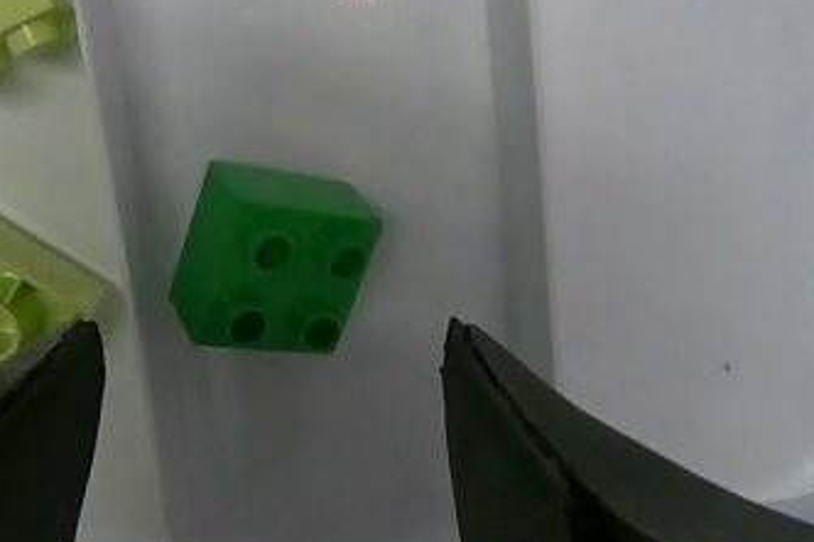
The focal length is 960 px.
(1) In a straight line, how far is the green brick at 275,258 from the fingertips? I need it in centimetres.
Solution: 4.0
